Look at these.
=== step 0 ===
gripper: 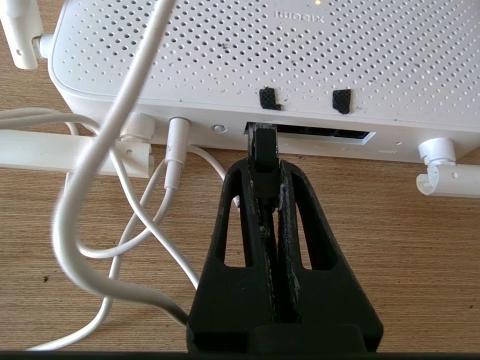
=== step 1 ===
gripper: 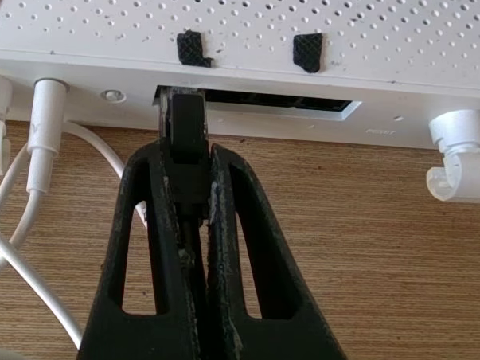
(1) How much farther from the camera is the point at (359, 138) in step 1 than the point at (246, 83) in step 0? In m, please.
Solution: 0.039
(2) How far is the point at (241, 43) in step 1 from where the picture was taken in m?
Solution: 0.140
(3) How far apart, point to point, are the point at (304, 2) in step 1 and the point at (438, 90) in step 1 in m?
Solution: 0.044
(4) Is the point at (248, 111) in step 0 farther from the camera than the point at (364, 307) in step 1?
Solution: No.
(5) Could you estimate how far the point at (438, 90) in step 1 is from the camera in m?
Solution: 0.152
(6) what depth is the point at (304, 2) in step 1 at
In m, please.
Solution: 0.152
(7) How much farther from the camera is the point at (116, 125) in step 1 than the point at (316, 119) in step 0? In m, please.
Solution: 0.022
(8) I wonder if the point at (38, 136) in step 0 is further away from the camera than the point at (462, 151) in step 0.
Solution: No.
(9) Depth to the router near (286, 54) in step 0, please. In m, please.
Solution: 0.144
